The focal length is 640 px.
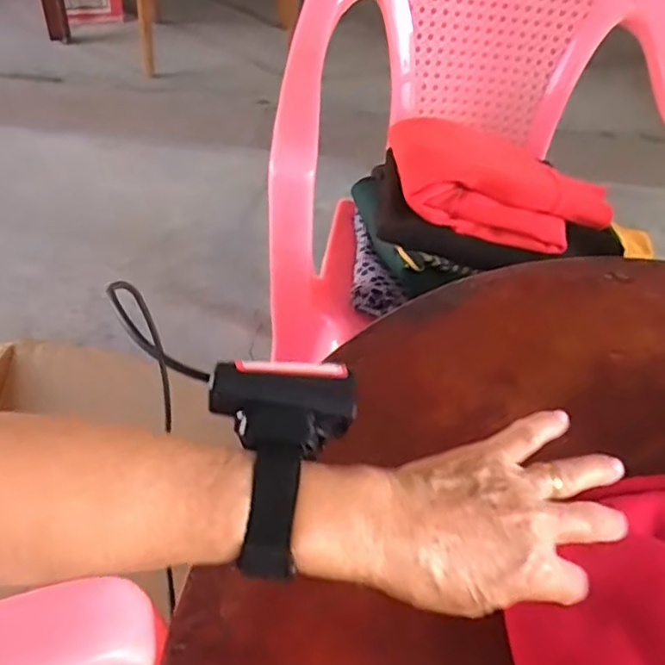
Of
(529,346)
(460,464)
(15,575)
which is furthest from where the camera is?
(529,346)

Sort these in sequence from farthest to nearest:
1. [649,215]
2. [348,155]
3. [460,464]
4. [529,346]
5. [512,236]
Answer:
[348,155]
[649,215]
[512,236]
[529,346]
[460,464]

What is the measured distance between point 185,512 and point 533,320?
14.13 inches

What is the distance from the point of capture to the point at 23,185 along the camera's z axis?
4.776 feet

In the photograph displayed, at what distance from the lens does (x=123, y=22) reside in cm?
186.7

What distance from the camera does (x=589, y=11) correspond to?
2.656ft

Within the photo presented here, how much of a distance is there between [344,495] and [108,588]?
0.144m

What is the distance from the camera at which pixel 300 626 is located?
0.356 m

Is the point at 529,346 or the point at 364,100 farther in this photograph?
the point at 364,100

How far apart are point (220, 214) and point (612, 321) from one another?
45.50 inches

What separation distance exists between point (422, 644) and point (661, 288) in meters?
0.404

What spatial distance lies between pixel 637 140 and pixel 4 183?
1556 mm

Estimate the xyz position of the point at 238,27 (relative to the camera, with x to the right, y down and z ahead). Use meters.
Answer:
(-0.314, -1.012, 2.132)

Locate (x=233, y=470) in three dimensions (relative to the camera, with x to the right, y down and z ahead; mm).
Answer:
(-45, 62, 287)

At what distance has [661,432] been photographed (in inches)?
18.72

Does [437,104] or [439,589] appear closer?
[439,589]

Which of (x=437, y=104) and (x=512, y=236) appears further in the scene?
(x=437, y=104)

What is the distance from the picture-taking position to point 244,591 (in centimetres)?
37.1

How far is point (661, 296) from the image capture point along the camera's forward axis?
57.9 cm

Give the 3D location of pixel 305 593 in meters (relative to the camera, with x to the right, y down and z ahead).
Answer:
(-0.016, 0.150, 0.370)

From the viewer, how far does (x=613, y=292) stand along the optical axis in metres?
0.573

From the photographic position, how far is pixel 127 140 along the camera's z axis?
1.582 m
